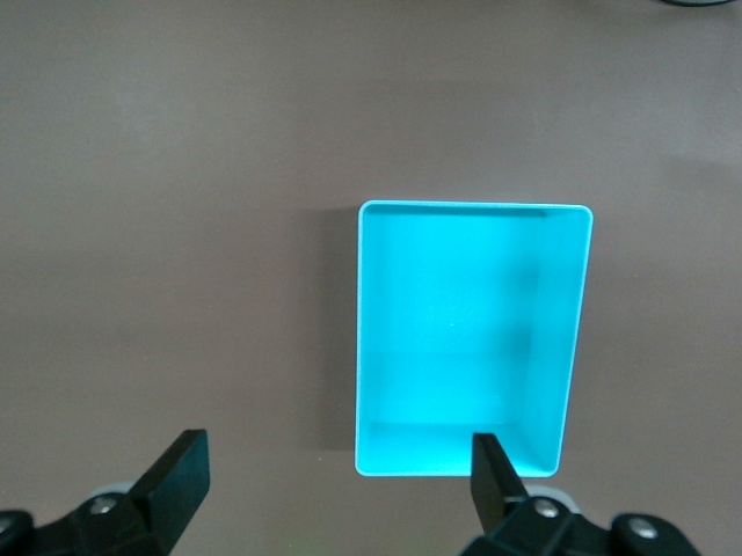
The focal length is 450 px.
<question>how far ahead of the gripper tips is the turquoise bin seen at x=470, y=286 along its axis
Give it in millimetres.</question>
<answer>413 millimetres</answer>
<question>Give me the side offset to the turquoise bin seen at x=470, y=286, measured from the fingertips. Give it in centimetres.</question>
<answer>right 13.8 centimetres</answer>
